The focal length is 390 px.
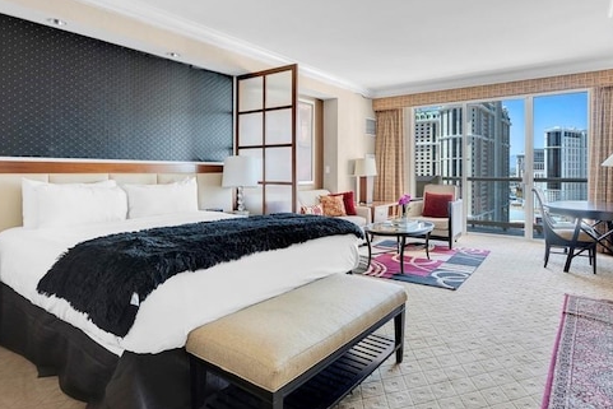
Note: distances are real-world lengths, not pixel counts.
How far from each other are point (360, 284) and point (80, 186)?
2344 millimetres

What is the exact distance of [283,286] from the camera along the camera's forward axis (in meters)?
2.22

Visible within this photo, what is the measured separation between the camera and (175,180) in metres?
4.12

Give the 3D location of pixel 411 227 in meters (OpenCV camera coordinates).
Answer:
(1.23, 0.26, 4.58)

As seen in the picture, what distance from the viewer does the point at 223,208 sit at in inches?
186

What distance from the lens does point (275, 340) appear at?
1.60 meters

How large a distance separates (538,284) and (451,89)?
3.67 meters

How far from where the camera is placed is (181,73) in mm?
4232

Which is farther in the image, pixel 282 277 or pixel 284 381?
pixel 282 277

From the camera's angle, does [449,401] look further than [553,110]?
No

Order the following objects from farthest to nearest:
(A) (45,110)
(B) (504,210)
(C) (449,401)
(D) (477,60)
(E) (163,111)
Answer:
(B) (504,210), (D) (477,60), (E) (163,111), (A) (45,110), (C) (449,401)

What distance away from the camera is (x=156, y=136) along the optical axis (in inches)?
158

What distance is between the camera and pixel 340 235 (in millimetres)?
2726

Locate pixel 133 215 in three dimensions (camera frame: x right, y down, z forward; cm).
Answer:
(-152, 9, 344)

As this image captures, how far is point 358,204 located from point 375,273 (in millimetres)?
2208

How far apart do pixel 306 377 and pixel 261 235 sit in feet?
2.78

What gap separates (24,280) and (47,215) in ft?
2.15

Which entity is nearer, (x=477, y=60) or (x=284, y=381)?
(x=284, y=381)

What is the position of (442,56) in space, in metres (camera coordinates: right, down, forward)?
(1.80, -1.95, 4.98)

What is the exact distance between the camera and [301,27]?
3.95 m

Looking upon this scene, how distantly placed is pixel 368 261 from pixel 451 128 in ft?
11.6

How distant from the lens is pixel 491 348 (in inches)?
103

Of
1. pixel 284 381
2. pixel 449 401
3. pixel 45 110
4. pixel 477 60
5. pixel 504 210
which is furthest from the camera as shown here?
pixel 504 210
